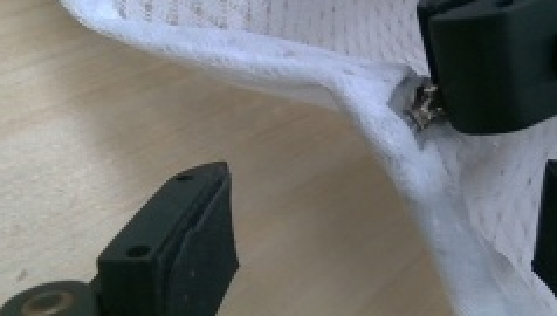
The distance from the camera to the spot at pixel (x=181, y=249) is 76 mm.
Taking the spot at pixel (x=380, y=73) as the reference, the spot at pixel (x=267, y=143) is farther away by 59 mm.
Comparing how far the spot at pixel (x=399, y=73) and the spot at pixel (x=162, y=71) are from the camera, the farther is the spot at pixel (x=162, y=71).
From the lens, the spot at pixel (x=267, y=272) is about 144 mm away.
